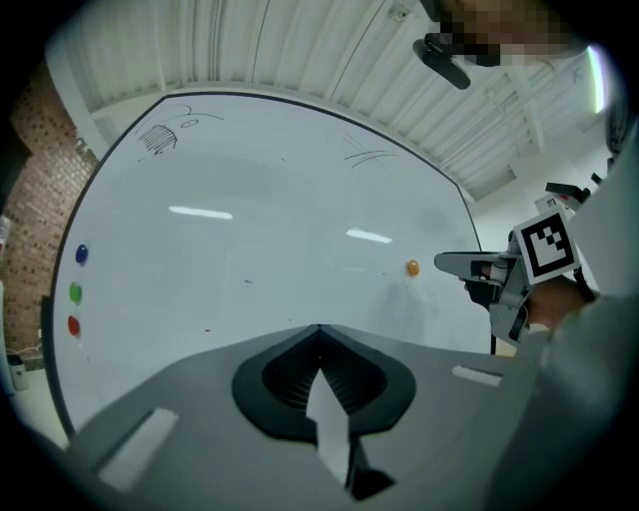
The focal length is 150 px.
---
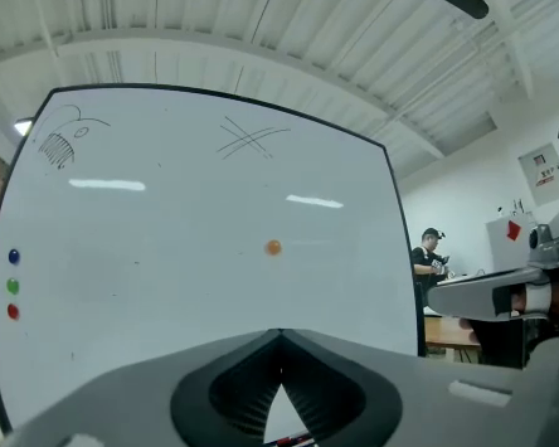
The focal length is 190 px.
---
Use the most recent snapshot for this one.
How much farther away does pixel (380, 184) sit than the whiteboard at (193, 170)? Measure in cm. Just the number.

25.4

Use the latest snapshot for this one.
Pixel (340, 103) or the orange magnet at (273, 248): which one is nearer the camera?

orange magnet at (273, 248)

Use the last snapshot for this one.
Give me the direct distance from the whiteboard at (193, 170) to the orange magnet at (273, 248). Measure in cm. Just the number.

24.1

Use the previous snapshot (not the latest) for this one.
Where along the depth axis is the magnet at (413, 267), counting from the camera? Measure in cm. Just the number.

24.7

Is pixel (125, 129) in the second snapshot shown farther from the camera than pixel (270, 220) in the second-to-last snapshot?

Yep

